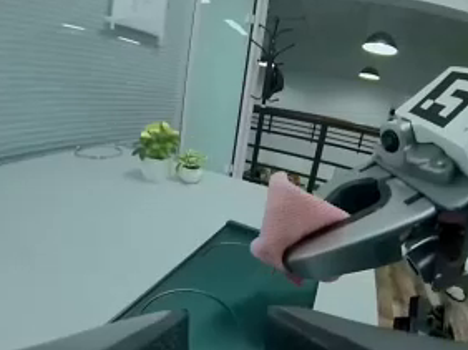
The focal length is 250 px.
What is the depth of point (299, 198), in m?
0.154
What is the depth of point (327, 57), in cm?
311.3
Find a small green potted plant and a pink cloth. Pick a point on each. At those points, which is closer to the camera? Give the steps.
Small green potted plant: pixel (160, 141), depth: about 61.6 cm
Pink cloth: pixel (296, 213), depth: about 15.7 cm
Depths: 15.7 < 61.6
Closer to the camera: pink cloth
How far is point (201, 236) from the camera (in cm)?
42.9
